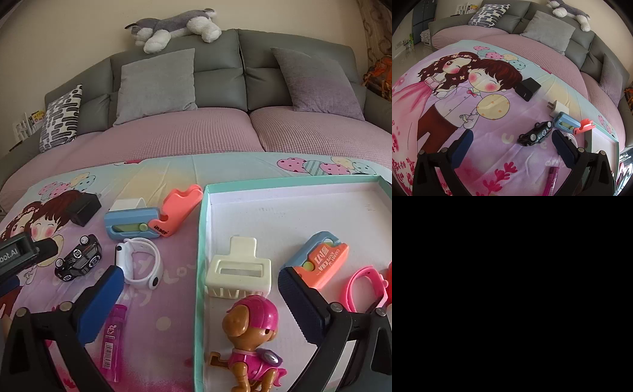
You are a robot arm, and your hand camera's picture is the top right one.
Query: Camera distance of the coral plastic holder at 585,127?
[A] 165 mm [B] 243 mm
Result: A
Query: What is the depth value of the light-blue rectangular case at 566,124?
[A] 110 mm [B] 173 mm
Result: B
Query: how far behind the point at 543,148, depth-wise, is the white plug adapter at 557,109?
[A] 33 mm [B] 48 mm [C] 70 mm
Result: A
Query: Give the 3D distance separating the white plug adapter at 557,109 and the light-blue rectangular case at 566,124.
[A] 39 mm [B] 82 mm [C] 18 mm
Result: A
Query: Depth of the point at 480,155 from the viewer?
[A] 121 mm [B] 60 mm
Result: A
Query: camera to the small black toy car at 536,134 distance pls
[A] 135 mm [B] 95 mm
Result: A
